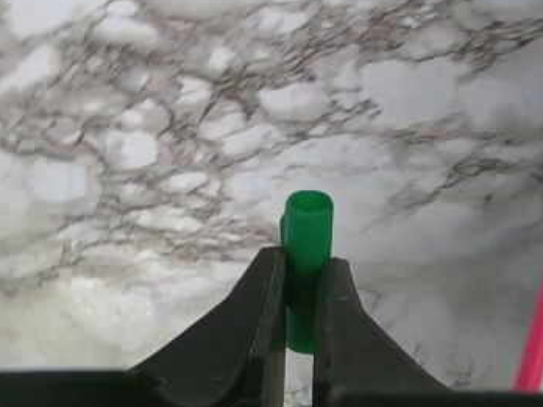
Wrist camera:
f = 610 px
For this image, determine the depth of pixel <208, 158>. 0.342 m.
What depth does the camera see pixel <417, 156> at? 0.343 m.
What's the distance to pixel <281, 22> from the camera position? 0.350 m.
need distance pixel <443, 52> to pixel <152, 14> 0.169 m.
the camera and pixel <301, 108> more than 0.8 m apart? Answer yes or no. No.
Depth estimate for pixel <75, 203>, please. 0.338 m.
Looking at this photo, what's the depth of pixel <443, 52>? 0.350 m.
